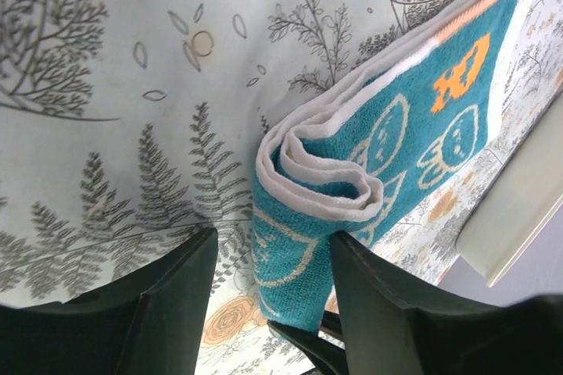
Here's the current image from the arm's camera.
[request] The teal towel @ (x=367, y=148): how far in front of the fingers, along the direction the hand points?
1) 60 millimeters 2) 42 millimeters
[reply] 2)
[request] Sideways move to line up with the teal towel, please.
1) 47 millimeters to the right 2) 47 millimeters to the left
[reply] 1)
